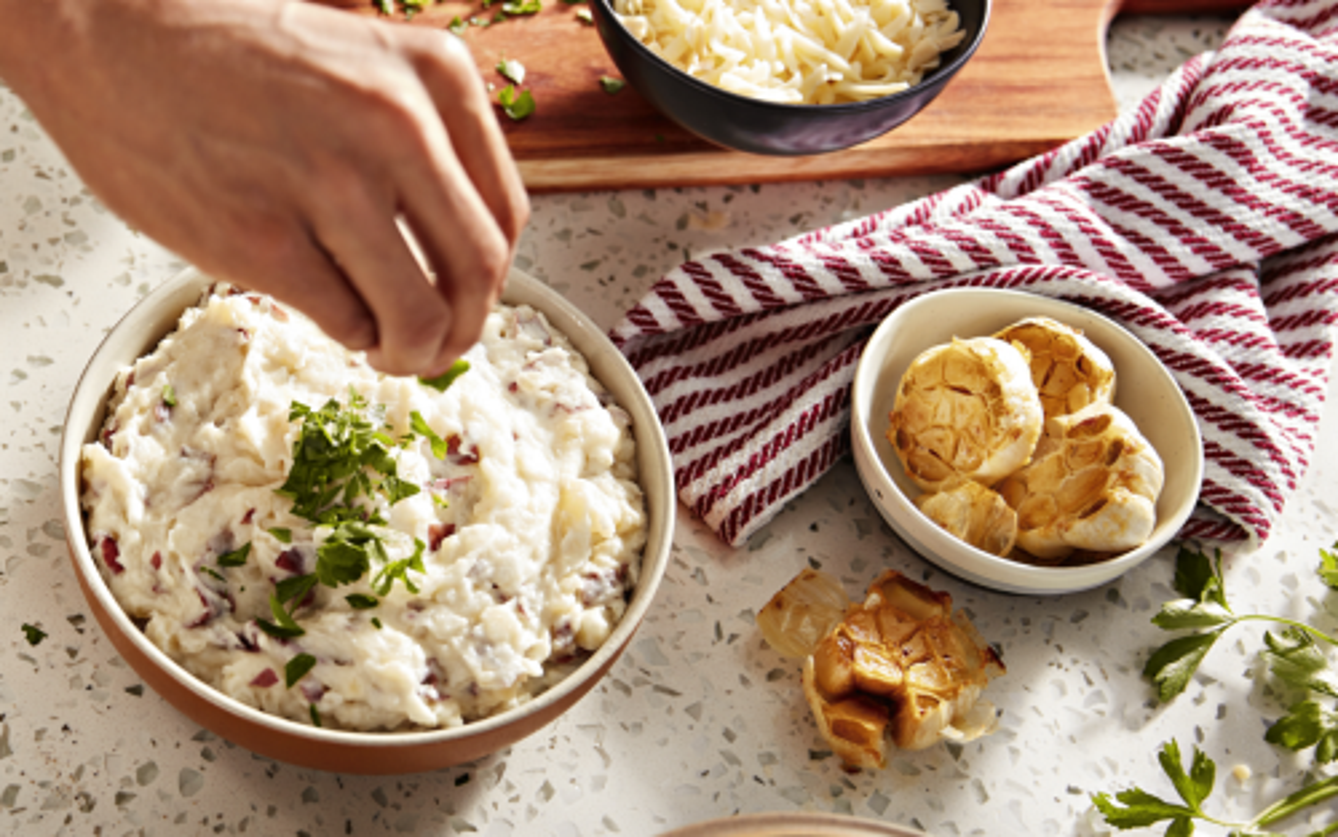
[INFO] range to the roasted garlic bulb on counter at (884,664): 0.551 m
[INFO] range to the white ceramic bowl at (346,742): 0.472 m
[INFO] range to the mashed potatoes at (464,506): 0.528 m
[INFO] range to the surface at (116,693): 0.537 m
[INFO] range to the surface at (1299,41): 0.743 m
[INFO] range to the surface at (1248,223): 0.682 m
